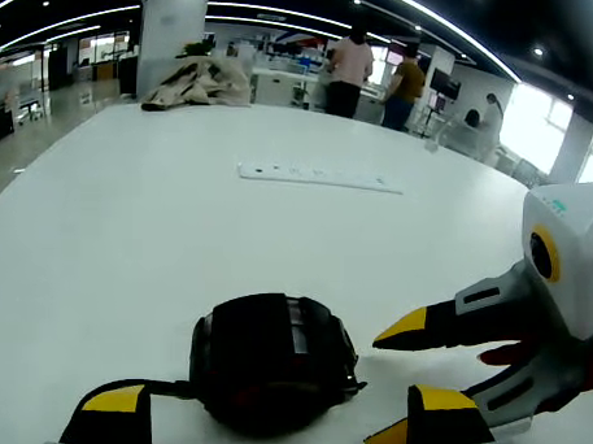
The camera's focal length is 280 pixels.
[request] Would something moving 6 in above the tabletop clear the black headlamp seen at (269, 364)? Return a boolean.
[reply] true
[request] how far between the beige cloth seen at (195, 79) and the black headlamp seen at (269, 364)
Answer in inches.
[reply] ~41.2 in
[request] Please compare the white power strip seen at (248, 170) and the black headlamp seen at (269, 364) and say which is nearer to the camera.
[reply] the black headlamp
